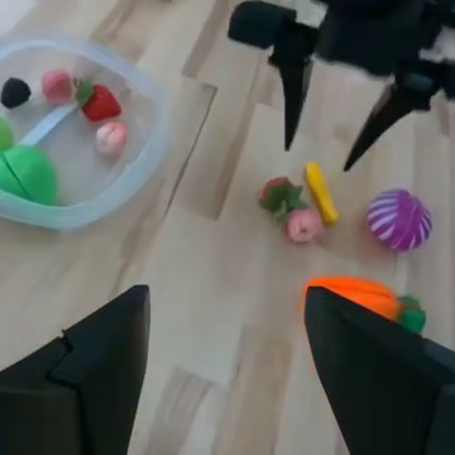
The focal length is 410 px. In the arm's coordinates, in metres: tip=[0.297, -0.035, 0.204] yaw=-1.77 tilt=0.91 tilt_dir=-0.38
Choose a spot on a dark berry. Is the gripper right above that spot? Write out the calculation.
Dark berry: pixel (15, 94)
Spot straight below the gripper: (141, 407)
Error right in the picture: about -0.128 m
Error up in the picture: about 0.244 m
Picture right, in the arm's axes = (cos(yaw), sin(yaw)) = (cos(-1.77), sin(-1.77)) = (-0.198, -0.980)
Picture up, in the arm's axes = (-sin(yaw), cos(yaw)) = (0.980, -0.198)
Move = error right * picture right + error up * picture up = -0.128 * (-0.198, -0.980) + 0.244 * (0.980, -0.198) = (0.264, 0.077) m
Target = tip + move = (0.297, -0.035) + (0.264, 0.077) = (0.561, 0.042) m
Length of the move = sqrt(0.264^2 + 0.077^2) = 0.275 m
Lined up (within 0.02 m)? 0.275 >= 0.02, so no
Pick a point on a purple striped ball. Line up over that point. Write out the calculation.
Purple striped ball: pixel (400, 220)
Spot straight below the gripper: (141, 407)
Error right in the picture: about 0.204 m
Error up in the picture: about 0.146 m
Picture right, in the arm's axes = (cos(yaw), sin(yaw)) = (cos(-1.77), sin(-1.77)) = (-0.198, -0.980)
Picture up, in the arm's axes = (-sin(yaw), cos(yaw)) = (0.980, -0.198)
Move = error right * picture right + error up * picture up = 0.204 * (-0.198, -0.980) + 0.146 * (0.980, -0.198) = (0.103, -0.229) m
Target = tip + move = (0.297, -0.035) + (0.103, -0.229) = (0.400, -0.264) m
Length of the move = sqrt(0.103^2 + (-0.229)^2) = 0.251 m
Lined up before the move (within 0.02 m)? 0.251 >= 0.02, so no
